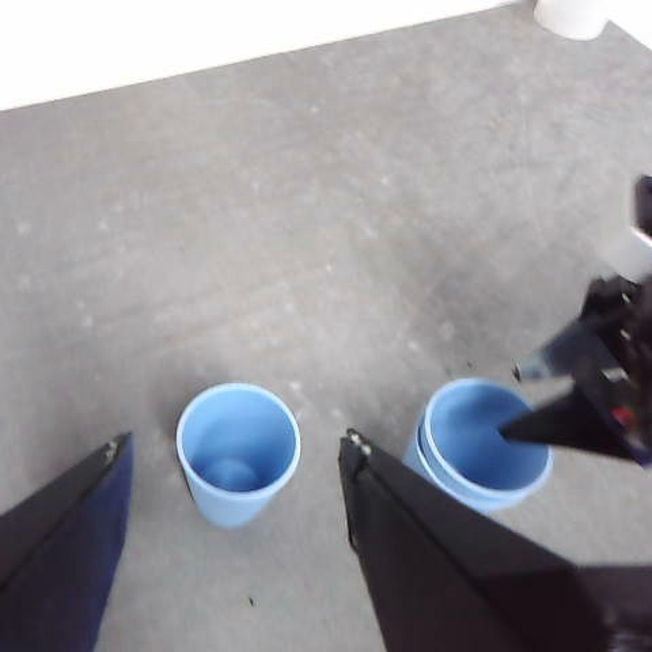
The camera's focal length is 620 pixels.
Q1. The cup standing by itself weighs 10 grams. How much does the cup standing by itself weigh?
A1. It weighs 10 grams.

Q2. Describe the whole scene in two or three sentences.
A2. Blue cups stand on a gray, slightly marked surface, with one on its own and others stacked together to the right. Dark gripper fingers reach in from the bottom edge, and another dark gripper comes in from the right over the stack. A white area runs along the top of the view.

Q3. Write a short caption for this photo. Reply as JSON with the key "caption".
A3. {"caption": "Robot grippers reaching toward blue cups on a gray surface"}

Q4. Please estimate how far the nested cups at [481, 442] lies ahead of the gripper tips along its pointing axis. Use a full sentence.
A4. Along where the gripper points, the separation between its tips and the nested cups at [481, 442] is 294 mm.

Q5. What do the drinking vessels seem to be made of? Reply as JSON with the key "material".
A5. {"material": "plastic"}

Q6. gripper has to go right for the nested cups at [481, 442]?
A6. yes

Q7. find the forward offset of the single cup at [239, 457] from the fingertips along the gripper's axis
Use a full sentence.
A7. The single cup at [239, 457] lies ahead of the gripper tips, along the gripper axis, by 331 mm.

